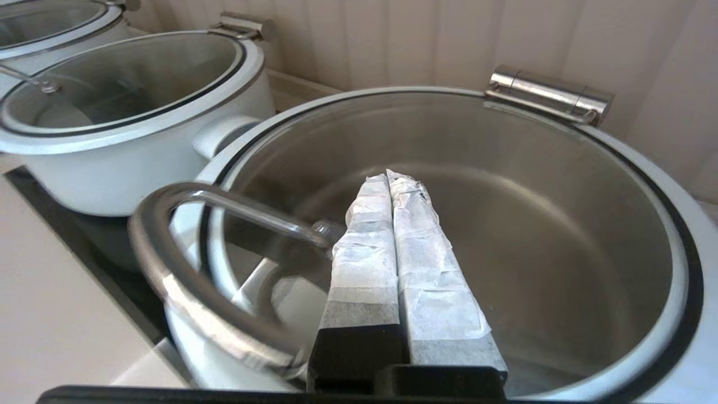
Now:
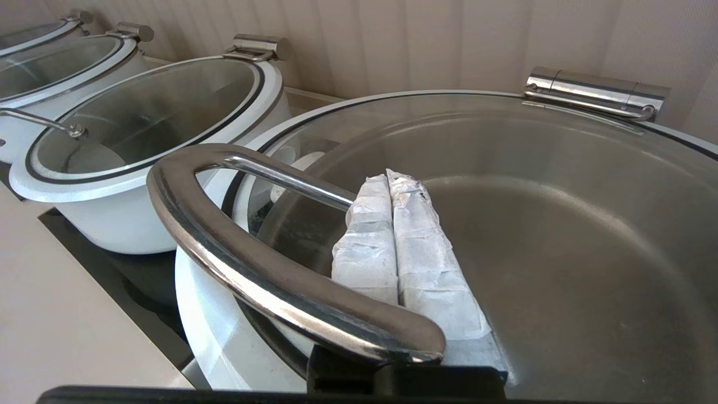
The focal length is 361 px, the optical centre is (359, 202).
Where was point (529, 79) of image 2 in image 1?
[493, 76]
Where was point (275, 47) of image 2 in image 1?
[260, 27]
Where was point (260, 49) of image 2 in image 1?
[245, 27]
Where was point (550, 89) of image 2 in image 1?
[510, 87]
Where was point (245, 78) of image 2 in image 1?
[227, 54]
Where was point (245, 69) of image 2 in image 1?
[228, 45]
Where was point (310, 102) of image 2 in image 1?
[291, 86]
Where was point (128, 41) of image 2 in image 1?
[113, 8]
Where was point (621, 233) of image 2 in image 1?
[559, 220]
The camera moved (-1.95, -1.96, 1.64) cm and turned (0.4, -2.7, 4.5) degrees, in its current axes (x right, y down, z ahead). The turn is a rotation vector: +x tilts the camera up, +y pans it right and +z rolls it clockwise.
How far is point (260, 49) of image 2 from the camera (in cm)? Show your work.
Match in image 1: (245, 27)
Lens distortion: small
Without the rotation = (245, 27) rotated by (-0.4, 2.7, -4.5) degrees = (251, 41)
Disparity in x = 251 − 260 = -9 px, too small to triangulate
Depth ≈ 53.1 cm
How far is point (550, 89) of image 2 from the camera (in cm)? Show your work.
Match in image 1: (510, 87)
Lens distortion: small
Without the rotation = (510, 87) rotated by (-0.4, 2.7, -4.5) degrees = (520, 75)
Disparity in x = 520 − 550 = -30 px
Pixels from centre = 520 − 359 = 161 px
Depth = (focal length × move right − pixels from centre × move ahead) ÷ disparity = (361 × (-1.95) − 161 × 1.64) ÷ (-30) = (-703.95 − 264.04) ÷ (-30) = -967.99 ÷ (-30) = 32.3 cm
